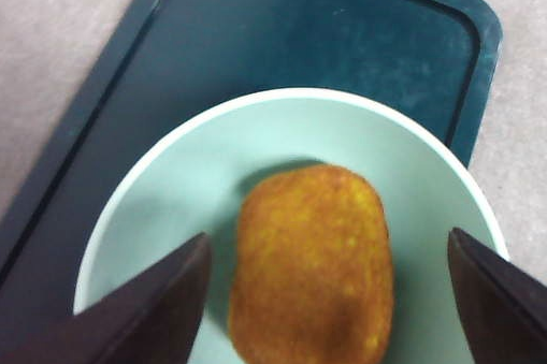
Query: Say someone nudges the bowl @ x=188, y=186 straight toward the middle of the picture. Would it slide left or right? Answer in JSON.
Result: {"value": "right"}
Query: If the left half of the photo were blacked out, could you still see the part of the bowl @ x=188, y=186? Answer in JSON.
Result: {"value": "no"}
